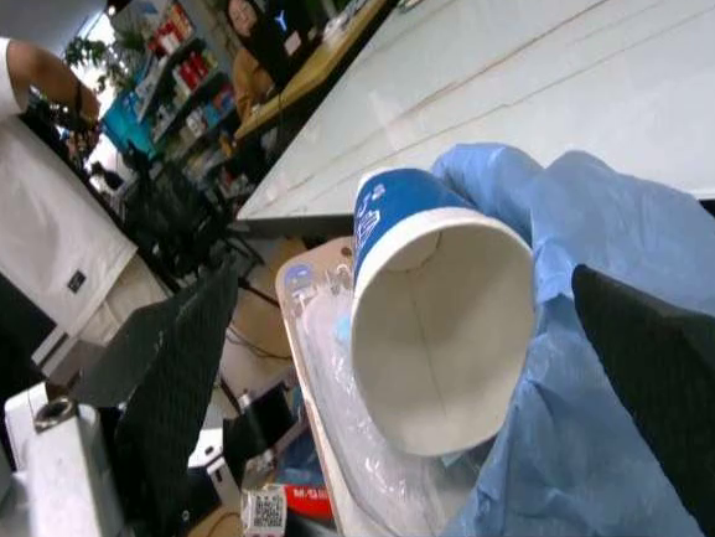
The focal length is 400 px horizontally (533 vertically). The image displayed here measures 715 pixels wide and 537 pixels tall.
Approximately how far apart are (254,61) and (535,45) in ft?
7.32

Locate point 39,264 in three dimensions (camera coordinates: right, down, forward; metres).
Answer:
(-0.874, -0.008, 1.093)

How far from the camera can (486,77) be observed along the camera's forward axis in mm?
471

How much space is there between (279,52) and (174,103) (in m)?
1.66

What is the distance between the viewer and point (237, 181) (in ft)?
10.62

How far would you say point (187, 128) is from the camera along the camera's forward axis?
3379 mm

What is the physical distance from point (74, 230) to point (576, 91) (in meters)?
1.25

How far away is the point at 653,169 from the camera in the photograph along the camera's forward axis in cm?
24.0

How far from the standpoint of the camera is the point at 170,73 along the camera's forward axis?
2.95m

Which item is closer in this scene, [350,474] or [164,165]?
[350,474]

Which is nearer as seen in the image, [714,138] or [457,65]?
[714,138]

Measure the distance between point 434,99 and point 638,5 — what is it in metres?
0.24

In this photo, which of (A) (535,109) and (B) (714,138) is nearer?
(B) (714,138)

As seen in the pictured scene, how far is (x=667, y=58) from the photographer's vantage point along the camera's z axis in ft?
0.94

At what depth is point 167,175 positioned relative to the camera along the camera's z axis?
347.5 centimetres

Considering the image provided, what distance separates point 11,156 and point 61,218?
0.506 ft

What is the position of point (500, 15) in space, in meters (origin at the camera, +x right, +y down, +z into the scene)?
(0.197, -0.263, 0.553)

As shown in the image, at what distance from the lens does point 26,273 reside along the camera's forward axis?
1094mm

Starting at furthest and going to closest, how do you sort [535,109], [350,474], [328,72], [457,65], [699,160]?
[328,72] → [457,65] → [535,109] → [699,160] → [350,474]

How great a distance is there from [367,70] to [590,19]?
22.66 inches

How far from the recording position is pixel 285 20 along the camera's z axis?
197.4 cm

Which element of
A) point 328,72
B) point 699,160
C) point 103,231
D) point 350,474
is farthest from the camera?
point 328,72

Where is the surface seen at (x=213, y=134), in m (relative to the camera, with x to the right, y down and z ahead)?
(-1.109, -0.768, 3.081)
